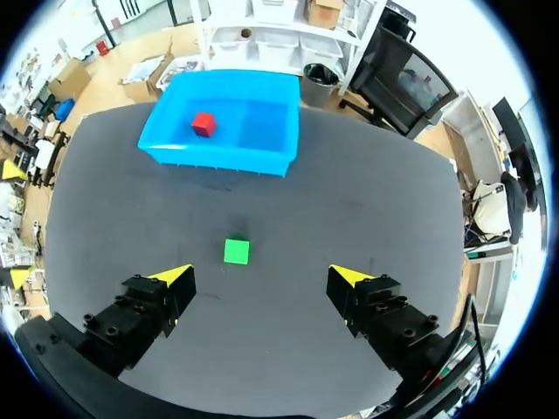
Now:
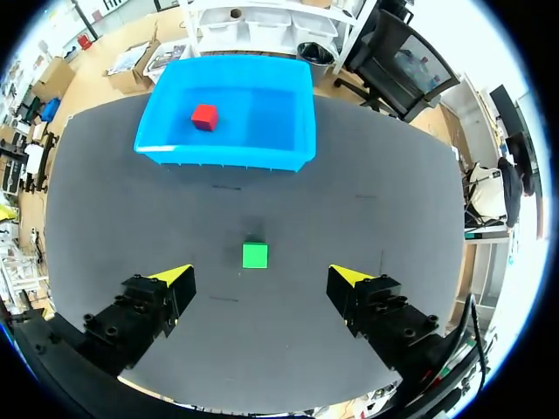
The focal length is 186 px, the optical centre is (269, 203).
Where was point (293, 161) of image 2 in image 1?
[277, 164]
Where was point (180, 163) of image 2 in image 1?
[178, 164]
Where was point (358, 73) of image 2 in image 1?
[361, 93]
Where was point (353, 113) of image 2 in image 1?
[347, 126]
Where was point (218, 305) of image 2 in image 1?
[200, 301]
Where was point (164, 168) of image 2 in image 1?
[164, 169]
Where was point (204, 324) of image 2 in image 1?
[185, 319]
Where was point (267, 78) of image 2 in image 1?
[262, 92]
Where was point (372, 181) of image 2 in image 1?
[361, 188]
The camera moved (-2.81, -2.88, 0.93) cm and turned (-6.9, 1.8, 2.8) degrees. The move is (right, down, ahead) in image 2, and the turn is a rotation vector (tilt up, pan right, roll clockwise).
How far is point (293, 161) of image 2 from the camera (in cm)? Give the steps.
Match in image 1: (277, 164)
Lens distortion: small
With the camera's turn undone = (277, 164) rotated by (6.9, -1.8, -2.8) degrees = (269, 140)
Disparity in x = 269 - 293 = -24 px
Pixels from centre = 269 - 269 = 0 px
Depth = (focal length * move right - pixels from centre * move ahead) / disparity = (186 * (-2.81) - 0 * 0.93) / (-24) = (-522.66 - 0) / (-24) = -522.66 / (-24) = 21.8 cm
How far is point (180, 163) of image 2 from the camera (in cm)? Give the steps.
Match in image 1: (178, 164)
Lens distortion: too large to triangulate
Estimated depth ~ 24.4 cm
